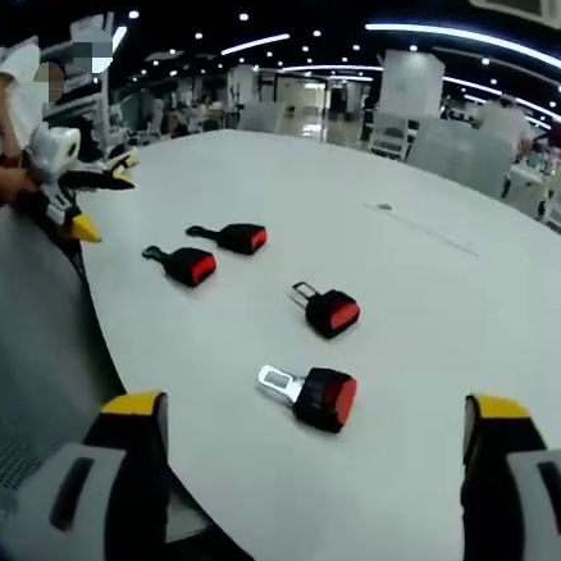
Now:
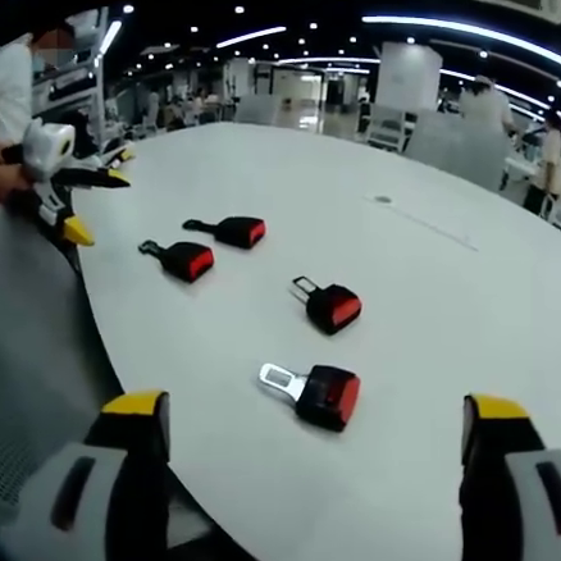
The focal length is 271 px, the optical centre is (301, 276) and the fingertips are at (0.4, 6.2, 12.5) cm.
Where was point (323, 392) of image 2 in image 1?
[319, 393]
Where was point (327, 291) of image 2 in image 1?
[326, 296]
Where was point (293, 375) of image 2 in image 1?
[291, 378]
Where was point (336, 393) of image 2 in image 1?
[332, 395]
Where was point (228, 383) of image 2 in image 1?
[228, 385]
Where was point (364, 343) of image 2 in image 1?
[363, 347]
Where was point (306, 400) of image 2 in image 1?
[303, 401]
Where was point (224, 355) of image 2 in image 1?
[226, 356]
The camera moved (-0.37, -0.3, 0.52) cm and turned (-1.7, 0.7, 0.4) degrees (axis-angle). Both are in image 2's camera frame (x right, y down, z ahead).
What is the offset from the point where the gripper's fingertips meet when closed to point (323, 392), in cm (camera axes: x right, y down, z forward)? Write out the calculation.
Match in image 1: (319, 393)
Lens distortion: small
Without the rotation = (319, 393) rotated by (1.7, -0.7, -0.4) degrees = (316, 383)
Disparity in y = 383 - 392 = -9 px, too small to triangulate
Estimated depth ≈ 20.8 cm
Right of the camera ≈ 1.8 cm
Down from the camera ≈ 9.5 cm
Offset = (right, down, depth) - fingertips = (1.8, 9.5, 20.8) - (0.4, 6.2, 12.5) = (1.4, 3.3, 8.3) cm
Between the fingers? no
